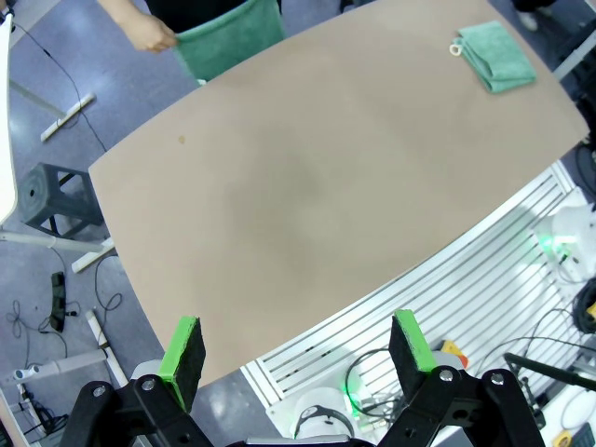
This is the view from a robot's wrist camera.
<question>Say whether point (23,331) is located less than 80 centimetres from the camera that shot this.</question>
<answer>nope</answer>
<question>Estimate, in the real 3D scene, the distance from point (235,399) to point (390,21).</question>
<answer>About 167.7 centimetres, straight-line.</answer>
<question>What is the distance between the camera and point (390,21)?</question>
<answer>Somewhere near 72.4 centimetres.</answer>
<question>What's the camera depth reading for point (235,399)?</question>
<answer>It's roughly 151.7 centimetres from the lens.</answer>
